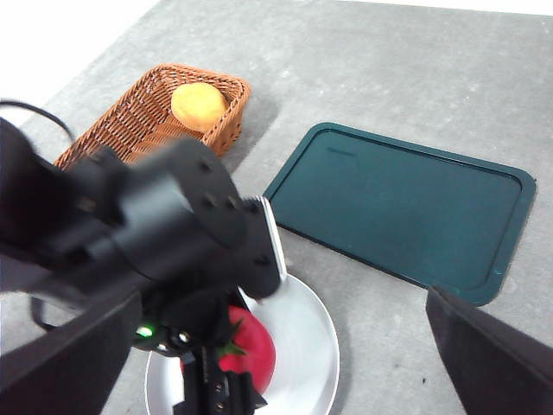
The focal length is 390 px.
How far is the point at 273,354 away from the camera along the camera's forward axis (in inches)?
13.62

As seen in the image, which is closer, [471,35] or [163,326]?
[163,326]

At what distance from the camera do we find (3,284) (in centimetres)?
17.2

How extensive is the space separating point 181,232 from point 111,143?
0.45 m

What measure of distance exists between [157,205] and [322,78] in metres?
0.47

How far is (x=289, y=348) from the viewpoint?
0.36 m

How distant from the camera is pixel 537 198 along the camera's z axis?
39.4 centimetres

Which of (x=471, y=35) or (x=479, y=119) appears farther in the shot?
(x=471, y=35)

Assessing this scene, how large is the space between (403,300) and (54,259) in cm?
30.1

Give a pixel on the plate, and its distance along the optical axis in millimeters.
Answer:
[307, 337], 364 millimeters

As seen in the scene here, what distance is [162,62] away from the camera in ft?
2.35

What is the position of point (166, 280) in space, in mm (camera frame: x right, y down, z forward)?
(-56, 35, 185)

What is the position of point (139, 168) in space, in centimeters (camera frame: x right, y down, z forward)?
(-6.4, -1.7, 17.5)

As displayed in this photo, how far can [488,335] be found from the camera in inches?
3.54

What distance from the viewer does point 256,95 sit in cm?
59.7

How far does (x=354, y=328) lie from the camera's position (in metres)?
0.37

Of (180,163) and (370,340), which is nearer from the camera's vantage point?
(180,163)

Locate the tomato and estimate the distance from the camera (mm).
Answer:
(252,350), 315 mm

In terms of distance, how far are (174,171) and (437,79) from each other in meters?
0.46
